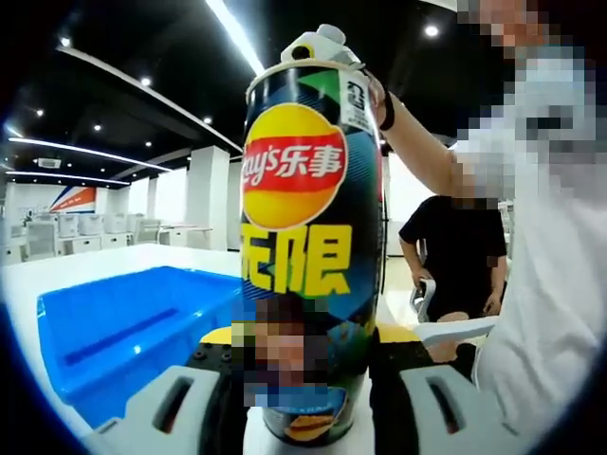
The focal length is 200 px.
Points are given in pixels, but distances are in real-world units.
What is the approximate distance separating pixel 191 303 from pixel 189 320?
0.157 metres

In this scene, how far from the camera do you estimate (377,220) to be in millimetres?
74

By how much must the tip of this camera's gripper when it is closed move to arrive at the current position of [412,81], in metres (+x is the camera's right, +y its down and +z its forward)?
(1.426, -2.150, 1.815)

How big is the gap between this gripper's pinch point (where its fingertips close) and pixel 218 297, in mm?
150

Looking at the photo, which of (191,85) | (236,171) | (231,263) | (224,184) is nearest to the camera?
(231,263)

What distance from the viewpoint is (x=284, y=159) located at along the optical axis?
65 millimetres

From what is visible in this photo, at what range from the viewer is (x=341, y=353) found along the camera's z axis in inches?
2.65

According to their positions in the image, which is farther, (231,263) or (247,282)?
(231,263)

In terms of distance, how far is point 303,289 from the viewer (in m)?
0.066

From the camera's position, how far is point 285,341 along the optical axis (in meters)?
0.062

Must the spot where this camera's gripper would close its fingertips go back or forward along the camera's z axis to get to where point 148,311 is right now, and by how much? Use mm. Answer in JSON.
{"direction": "forward", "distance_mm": 65}

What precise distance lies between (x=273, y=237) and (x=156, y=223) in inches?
114.76

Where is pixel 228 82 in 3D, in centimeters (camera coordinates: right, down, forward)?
(-120.5, -216.3, 214.7)

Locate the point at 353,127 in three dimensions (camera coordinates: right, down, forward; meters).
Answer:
(0.016, -0.039, 0.067)

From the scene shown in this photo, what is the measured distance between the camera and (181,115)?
2.614 meters

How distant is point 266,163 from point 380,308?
31.0 cm

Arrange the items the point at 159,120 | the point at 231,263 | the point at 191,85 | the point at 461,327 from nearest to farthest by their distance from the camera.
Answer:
the point at 461,327 → the point at 231,263 → the point at 191,85 → the point at 159,120

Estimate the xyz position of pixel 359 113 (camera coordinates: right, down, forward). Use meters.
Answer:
(0.020, -0.047, 0.069)

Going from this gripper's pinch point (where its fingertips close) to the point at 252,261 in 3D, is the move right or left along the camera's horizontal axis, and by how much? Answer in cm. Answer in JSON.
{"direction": "left", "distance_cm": 1.9}

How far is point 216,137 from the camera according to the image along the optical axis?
3.728 meters

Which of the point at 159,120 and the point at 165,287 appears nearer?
the point at 165,287

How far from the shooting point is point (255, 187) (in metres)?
0.069

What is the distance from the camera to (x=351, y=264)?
6.8 cm

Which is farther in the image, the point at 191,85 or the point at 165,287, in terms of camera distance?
the point at 191,85

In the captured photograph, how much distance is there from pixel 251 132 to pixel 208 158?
4583 millimetres

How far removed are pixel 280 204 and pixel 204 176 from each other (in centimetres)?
450.3

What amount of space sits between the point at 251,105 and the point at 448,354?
491 mm
